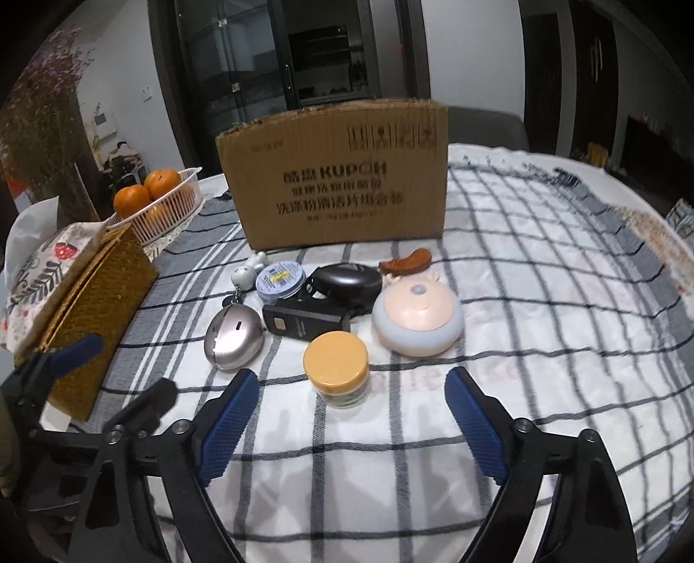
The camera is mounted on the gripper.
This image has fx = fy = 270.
[INFO] nearest to cam (the cardboard box|the orange lid): The orange lid
[INFO] width of the orange lid in scene: 3.8 cm
[INFO] line length the orange lid at pixel (x=336, y=360) to the cardboard box at pixel (x=352, y=170): 17.6 cm
